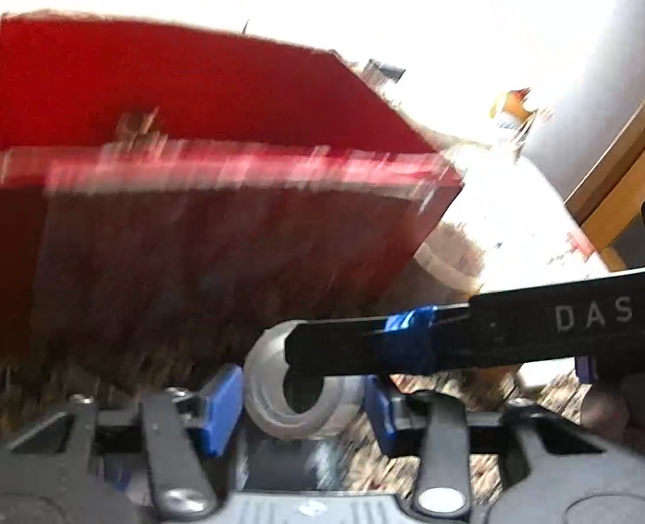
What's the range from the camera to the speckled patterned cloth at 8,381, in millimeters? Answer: 185 millimeters.
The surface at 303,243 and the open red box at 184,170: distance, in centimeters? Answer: 9 centimeters.
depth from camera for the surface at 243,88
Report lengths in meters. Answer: 0.34 meters.
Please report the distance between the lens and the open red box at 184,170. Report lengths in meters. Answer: 0.16 meters.
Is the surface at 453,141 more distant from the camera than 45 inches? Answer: No.
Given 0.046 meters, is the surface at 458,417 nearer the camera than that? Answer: No.
